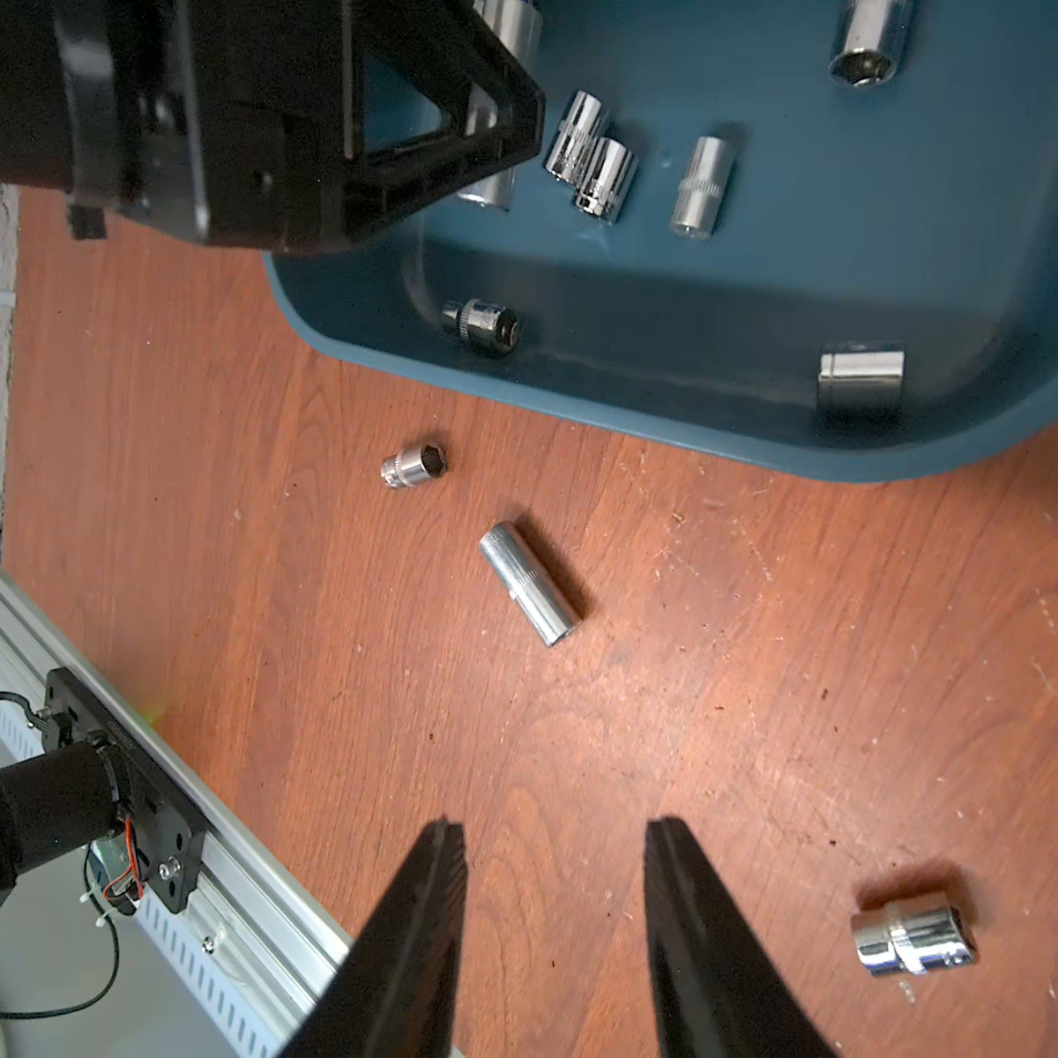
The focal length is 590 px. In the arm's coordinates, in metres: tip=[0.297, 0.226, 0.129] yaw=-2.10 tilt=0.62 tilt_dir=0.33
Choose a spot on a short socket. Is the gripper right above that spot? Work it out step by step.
Short socket: pixel (613, 163)
Where the gripper would land: (737, 661)
Gap right in the image ≈ -0.040 m
Gap up in the image ≈ 0.152 m
Image right, in the arm's axes = (cos(yaw), sin(yaw)) = (cos(-2.10), sin(-2.10)) = (-0.505, -0.863)
Image up, in the arm's axes = (-sin(yaw), cos(yaw)) = (0.863, -0.505)
Move = gap right × image right + gap up × image up = -0.040 × (-0.505, -0.863) + 0.152 × (0.863, -0.505) = (0.151, -0.042) m
Goal = tip + move = (0.297, 0.226) + (0.151, -0.042) = (0.448, 0.184) m
Length of the move = √(0.151² + (-0.042)²) = 0.157 m
Lined up (within 0.02 m)? 0.157 ≥ 0.02, so no
